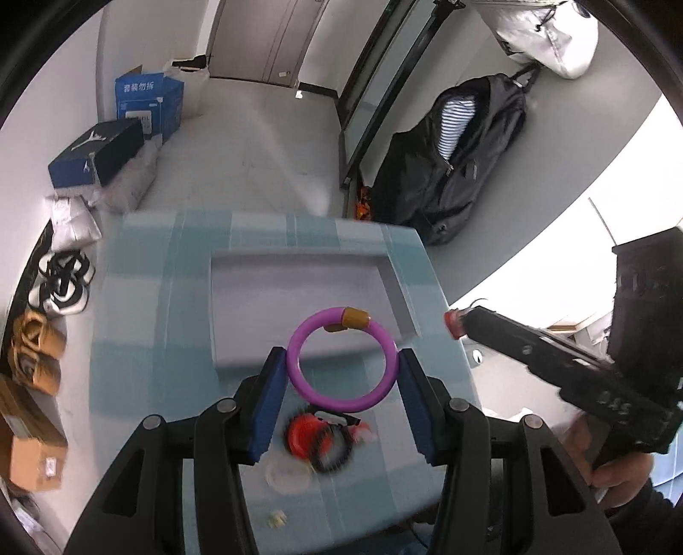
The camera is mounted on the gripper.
**Question:** 13 centimeters — is point 243,422 closer than that to the camera?
Options: No | Yes
**Answer:** Yes

**Question:** Of point 484,435 and point 328,515, which is a longer way from the camera?
Options: point 484,435 | point 328,515
**Answer:** point 328,515

**Question:** Which one is more distant from the lens: point 432,226 or point 552,180?
Options: point 432,226 | point 552,180
**Answer:** point 432,226

**Question:** Which lies at the greater depth: point 337,365 or point 370,97?
Options: point 370,97 | point 337,365
**Answer:** point 370,97

**Question:** How far is point 243,422 to point 432,226?
Options: 23.5 centimeters | 49.8 centimeters
**Answer:** 49.8 centimeters

**Question:** Not the pixel distance, the real one: how far is point 552,180 from point 337,365?
Options: 158.4 centimeters | 46.4 centimeters | 292.5 centimeters | 85.8 centimeters
**Answer:** 46.4 centimeters

